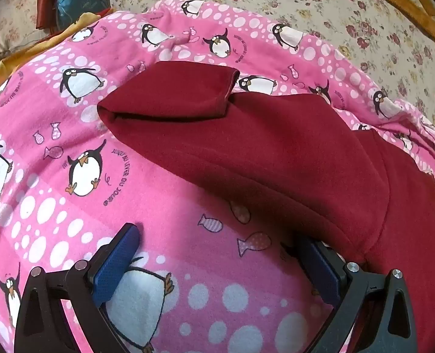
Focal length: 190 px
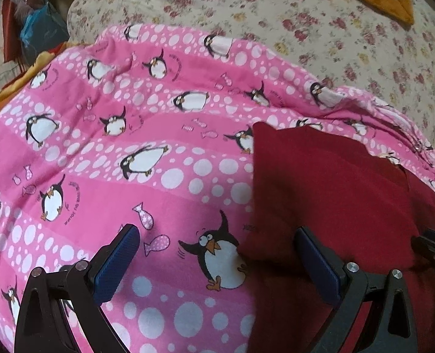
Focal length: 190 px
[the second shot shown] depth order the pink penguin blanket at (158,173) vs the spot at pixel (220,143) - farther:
the spot at pixel (220,143)
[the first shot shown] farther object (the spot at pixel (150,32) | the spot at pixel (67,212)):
the spot at pixel (150,32)
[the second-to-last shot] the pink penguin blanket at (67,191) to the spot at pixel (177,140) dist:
10.3cm
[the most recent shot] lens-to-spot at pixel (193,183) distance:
16.3cm
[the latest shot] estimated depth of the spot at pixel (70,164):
18.5cm
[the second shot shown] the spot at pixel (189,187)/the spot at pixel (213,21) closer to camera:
the spot at pixel (189,187)
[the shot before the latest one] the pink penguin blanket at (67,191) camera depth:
11.6cm
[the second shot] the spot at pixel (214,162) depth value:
18.5cm
